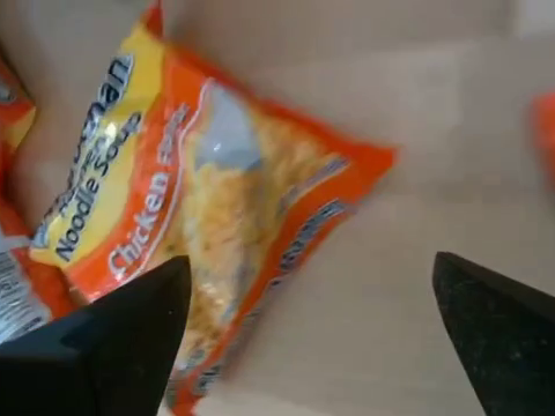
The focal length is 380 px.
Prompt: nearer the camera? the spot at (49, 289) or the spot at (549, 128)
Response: The spot at (549, 128), it seems.

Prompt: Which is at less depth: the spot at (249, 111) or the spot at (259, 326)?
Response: The closer one is the spot at (249, 111).

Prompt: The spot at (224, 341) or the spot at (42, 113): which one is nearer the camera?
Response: The spot at (224, 341).

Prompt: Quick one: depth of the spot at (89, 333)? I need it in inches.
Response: The camera is 2.5in from the spot at (89, 333).

